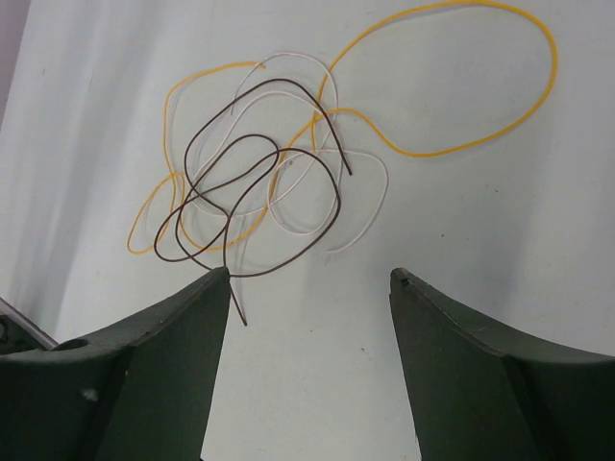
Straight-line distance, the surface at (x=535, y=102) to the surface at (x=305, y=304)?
191 millimeters
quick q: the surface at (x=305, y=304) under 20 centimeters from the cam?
no
